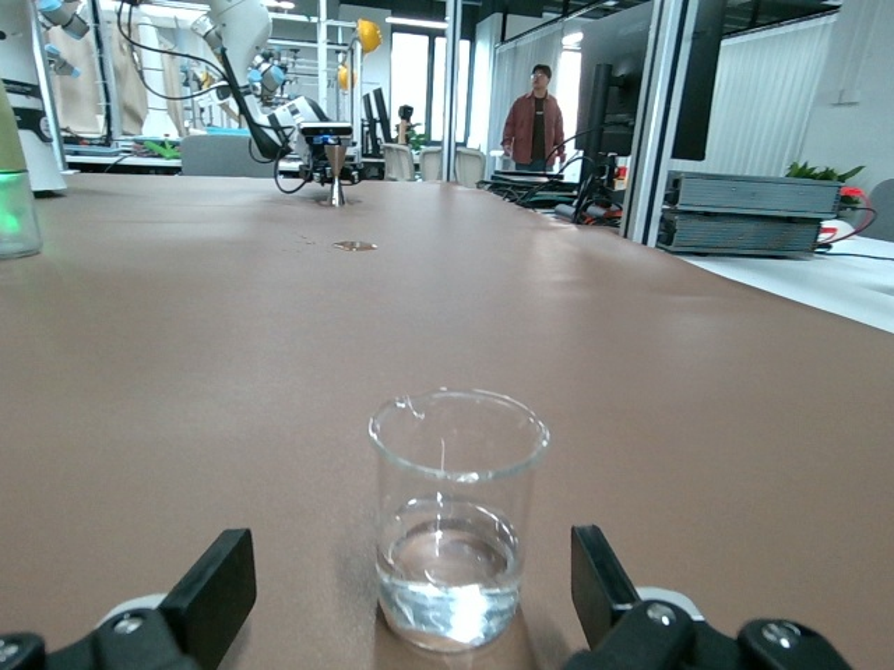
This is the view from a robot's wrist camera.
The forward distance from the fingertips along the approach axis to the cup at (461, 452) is 7.8 cm.
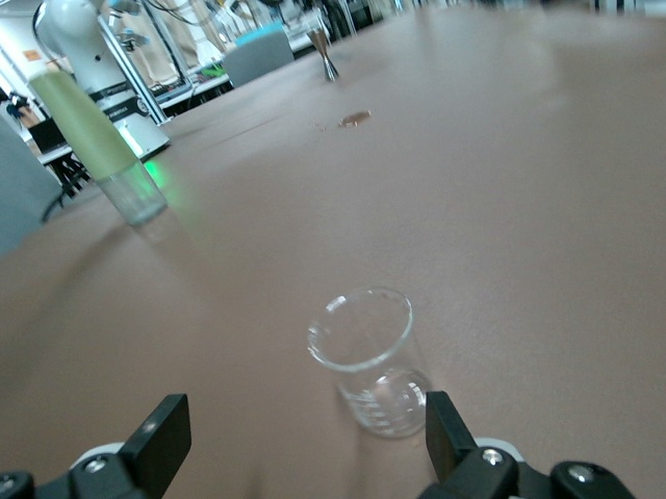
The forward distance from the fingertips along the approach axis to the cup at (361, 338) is 9.0 cm.
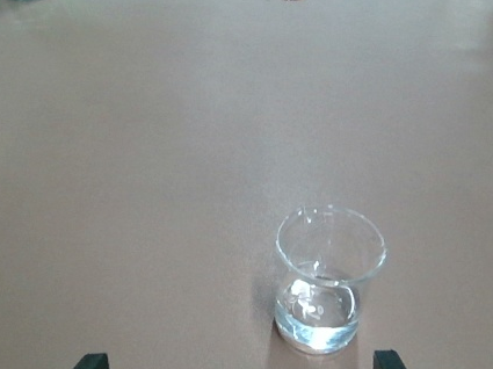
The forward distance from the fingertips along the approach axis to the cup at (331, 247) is 8.7 cm.
